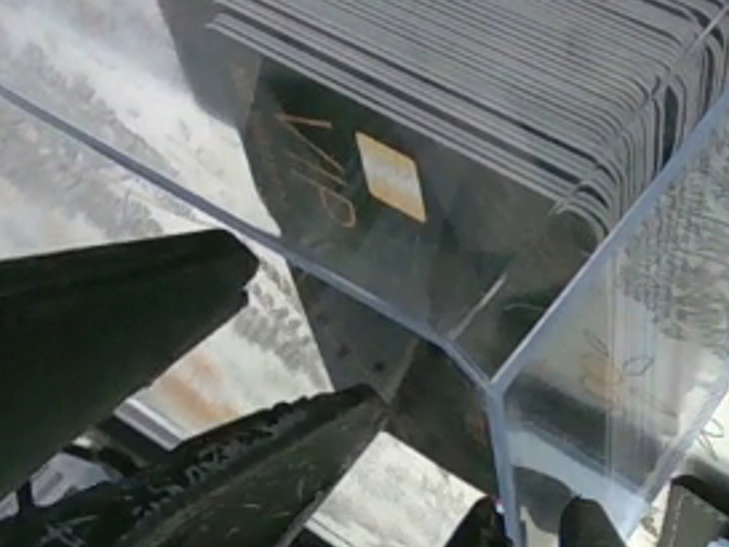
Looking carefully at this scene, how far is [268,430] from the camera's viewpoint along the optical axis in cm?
14.9

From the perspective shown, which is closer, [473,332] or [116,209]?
[473,332]

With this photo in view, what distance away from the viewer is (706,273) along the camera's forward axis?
148 millimetres

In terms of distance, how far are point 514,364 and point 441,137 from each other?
0.081ft

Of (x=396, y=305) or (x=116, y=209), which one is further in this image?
(x=116, y=209)

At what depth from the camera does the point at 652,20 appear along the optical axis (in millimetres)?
124

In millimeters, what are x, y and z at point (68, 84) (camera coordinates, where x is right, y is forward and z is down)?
(-72, 309, -47)

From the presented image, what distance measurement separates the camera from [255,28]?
0.135 m

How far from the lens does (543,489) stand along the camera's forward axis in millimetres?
144

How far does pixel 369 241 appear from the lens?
146 millimetres

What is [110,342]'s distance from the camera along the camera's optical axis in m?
0.173

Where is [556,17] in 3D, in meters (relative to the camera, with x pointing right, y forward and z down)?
(0.021, 0.127, -0.028)

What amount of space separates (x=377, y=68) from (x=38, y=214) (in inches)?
12.38

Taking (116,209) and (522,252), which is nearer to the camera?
(522,252)

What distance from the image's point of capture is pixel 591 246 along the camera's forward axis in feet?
0.378

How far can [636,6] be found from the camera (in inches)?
4.93

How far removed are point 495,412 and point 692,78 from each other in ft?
0.137

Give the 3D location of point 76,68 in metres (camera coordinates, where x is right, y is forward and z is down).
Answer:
(-0.068, 0.296, -0.049)

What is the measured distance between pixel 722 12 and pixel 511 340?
4.2 centimetres

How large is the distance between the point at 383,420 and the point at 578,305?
5.3 centimetres
